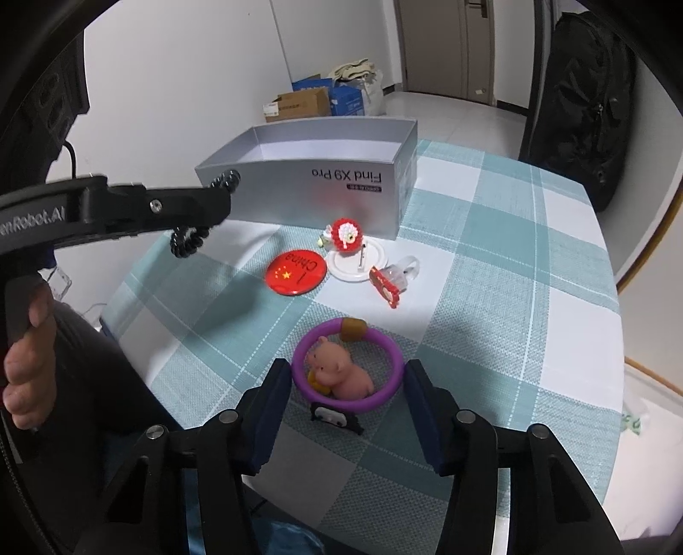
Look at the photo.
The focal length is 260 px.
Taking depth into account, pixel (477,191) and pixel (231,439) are 25.9 cm apart.
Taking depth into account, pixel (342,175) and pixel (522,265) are 14.0 cm apart.
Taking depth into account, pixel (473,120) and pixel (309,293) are 190.9 cm apart.
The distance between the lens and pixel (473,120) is 135.3 cm.
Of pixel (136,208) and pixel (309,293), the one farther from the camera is pixel (309,293).
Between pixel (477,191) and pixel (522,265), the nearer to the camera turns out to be pixel (522,265).
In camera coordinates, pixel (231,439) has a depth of 6.4 cm.
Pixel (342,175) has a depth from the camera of 15.6 cm.
